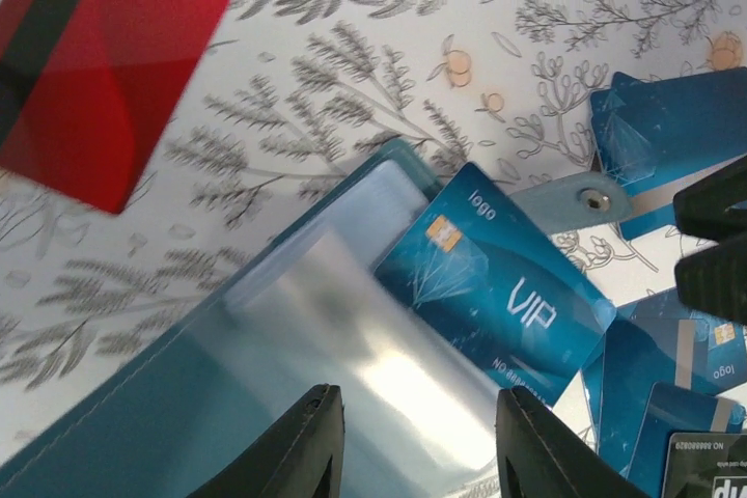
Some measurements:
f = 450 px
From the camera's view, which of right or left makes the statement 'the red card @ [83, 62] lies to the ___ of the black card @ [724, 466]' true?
left
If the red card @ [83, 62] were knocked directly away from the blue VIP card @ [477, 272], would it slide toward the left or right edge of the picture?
left
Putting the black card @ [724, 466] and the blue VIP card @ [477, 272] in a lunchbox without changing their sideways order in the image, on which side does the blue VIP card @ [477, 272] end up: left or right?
left
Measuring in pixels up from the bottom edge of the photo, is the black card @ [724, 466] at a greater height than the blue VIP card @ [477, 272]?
no
